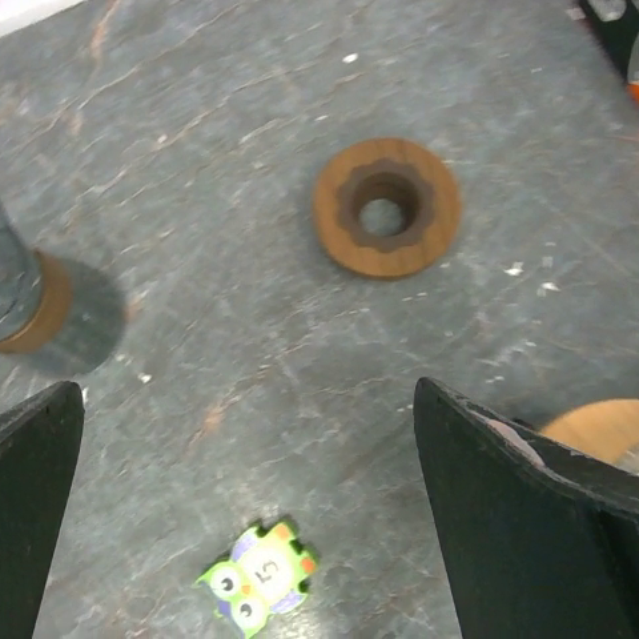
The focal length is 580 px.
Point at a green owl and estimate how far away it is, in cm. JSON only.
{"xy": [257, 582], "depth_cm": 35.7}
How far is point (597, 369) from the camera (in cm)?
37.4
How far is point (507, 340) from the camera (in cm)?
38.5
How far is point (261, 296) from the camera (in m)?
0.413
